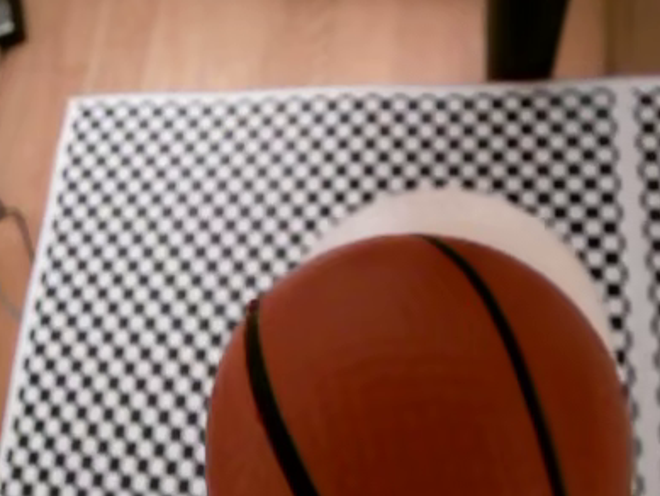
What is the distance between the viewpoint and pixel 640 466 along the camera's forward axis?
22.6cm

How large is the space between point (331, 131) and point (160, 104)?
91mm

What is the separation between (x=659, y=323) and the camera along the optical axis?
0.760 ft

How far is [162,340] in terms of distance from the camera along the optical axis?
27.7 centimetres

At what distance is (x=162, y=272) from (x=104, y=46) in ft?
2.935

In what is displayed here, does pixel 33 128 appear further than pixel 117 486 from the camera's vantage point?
Yes

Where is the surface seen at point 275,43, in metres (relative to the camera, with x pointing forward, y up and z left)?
(0.980, 0.345, 0.092)

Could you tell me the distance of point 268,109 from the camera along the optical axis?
11.26 inches

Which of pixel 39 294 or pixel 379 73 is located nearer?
pixel 39 294

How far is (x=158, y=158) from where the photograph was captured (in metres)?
0.294

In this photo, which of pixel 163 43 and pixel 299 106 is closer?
pixel 299 106

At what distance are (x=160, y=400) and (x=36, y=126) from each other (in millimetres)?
910

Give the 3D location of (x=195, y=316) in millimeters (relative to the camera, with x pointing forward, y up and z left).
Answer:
(276, -31, 60)

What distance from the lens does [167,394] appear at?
27.3 cm

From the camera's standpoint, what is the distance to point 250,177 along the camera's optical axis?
282mm

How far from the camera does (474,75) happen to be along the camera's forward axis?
2.983 ft

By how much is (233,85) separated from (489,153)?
2.601 ft

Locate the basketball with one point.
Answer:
(416, 422)
